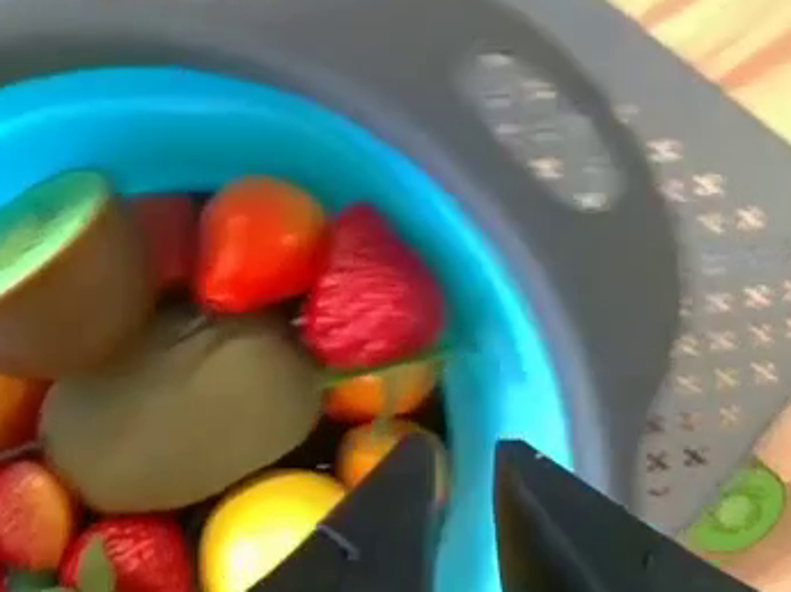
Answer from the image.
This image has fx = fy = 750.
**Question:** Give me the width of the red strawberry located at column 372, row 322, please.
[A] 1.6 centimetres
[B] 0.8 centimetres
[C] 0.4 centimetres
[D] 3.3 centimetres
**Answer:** [D] 3.3 centimetres

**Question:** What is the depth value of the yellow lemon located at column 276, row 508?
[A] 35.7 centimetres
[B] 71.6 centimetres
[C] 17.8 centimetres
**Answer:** [C] 17.8 centimetres

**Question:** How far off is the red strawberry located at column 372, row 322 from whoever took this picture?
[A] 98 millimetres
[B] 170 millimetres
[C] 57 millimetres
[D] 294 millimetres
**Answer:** [B] 170 millimetres

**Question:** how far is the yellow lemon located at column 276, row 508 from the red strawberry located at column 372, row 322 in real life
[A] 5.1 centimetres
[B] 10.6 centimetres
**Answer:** [A] 5.1 centimetres

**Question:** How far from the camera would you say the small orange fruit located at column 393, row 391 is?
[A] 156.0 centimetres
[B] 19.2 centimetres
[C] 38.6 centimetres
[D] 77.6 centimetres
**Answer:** [B] 19.2 centimetres

